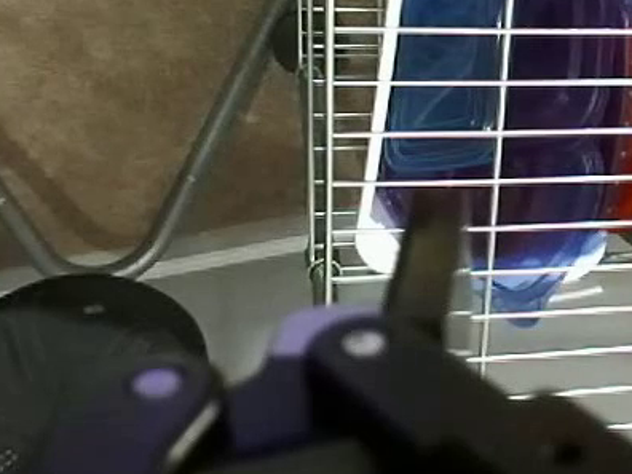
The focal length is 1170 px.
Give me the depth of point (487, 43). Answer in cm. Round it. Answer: Along the camera's viewing axis, point (487, 43) is 80 centimeters out.
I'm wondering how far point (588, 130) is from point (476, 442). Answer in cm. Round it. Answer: From point (476, 442) to point (588, 130) it is 73 centimeters.
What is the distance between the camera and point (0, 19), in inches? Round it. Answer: In this image, the depth of point (0, 19) is roughly 64 inches.
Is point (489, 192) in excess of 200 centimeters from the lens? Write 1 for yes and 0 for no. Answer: 0
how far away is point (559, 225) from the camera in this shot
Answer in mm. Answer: Point (559, 225) sits 817 millimeters from the camera.
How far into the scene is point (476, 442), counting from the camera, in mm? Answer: The depth of point (476, 442) is 94 millimeters.
